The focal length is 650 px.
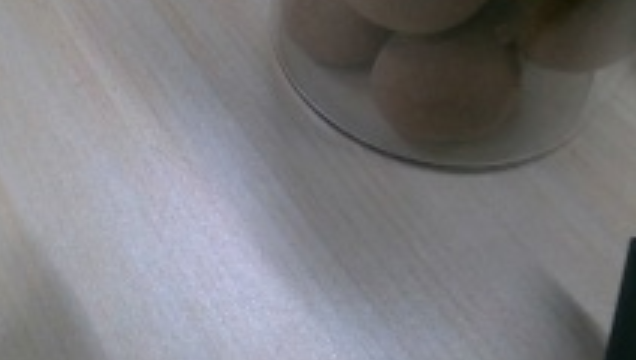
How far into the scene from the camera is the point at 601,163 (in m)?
0.14

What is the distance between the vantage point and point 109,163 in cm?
12.1

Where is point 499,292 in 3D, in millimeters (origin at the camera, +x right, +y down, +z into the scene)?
(31, 20, 118)

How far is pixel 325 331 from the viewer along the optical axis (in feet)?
0.36

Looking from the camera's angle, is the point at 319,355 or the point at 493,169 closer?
the point at 319,355

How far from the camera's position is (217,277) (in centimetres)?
11.3

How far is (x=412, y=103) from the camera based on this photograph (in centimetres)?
12.1

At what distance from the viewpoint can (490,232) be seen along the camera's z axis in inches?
4.90

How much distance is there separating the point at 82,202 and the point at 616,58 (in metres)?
0.09

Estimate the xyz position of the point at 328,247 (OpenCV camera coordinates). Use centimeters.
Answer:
(0.2, 1.2, 11.8)

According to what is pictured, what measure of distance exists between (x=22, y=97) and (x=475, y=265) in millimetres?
94

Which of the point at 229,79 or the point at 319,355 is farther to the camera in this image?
the point at 229,79

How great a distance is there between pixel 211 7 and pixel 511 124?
68mm

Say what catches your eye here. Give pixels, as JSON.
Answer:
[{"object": "clear jar", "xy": [466, 25]}]

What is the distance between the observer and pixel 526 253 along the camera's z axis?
0.12m

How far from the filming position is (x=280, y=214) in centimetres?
12.1
